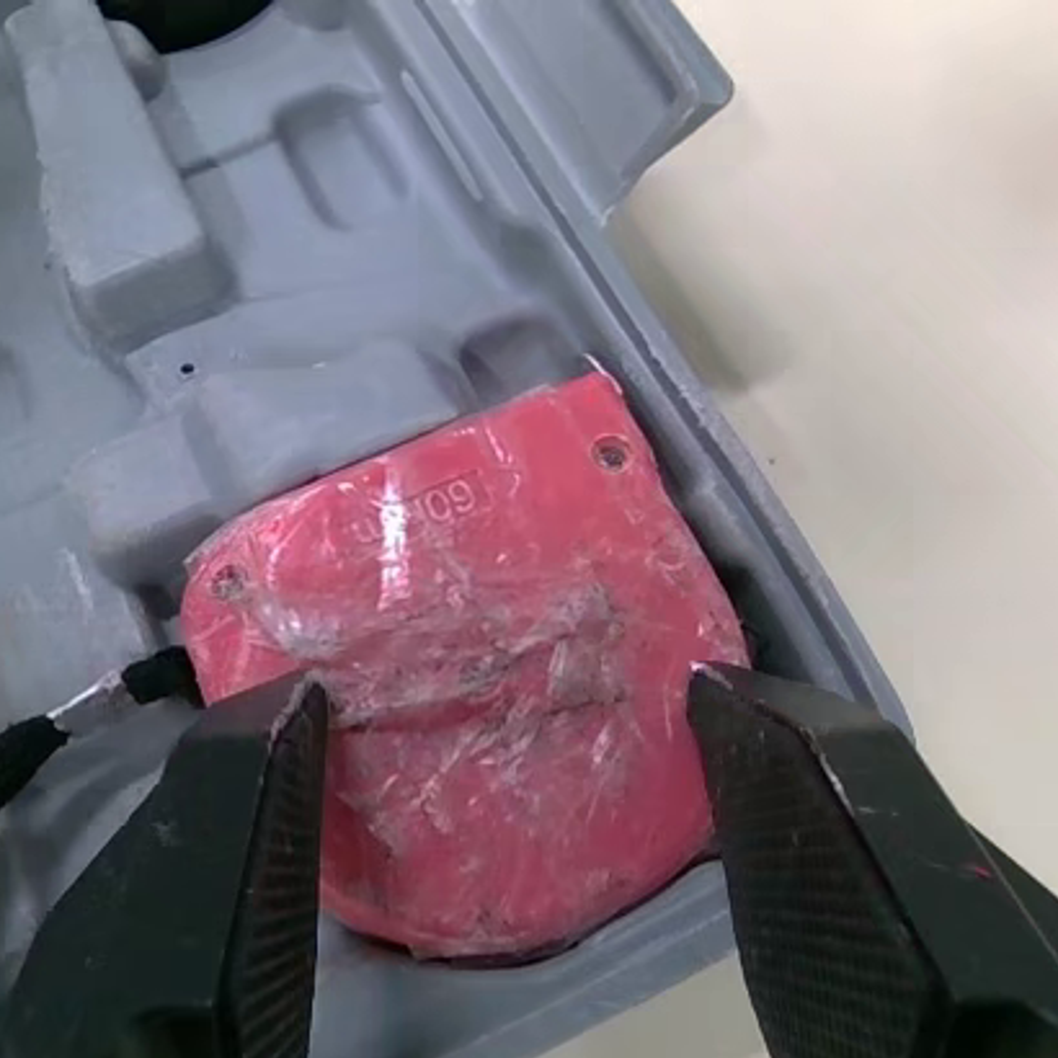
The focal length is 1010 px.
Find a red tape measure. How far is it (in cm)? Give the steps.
Location: (458, 581)
Endpoints: (368, 460), (608, 917)
Apparent size = √((608 - 368)² + (917 - 460)²) = 516 px
True size ≈ 5.6 cm
Depth = focal length · true size / apparent size = 1010 · 5.6 / 516 = 11.0 cm
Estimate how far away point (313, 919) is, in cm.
9.9
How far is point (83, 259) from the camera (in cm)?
13.4
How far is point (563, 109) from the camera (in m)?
0.129
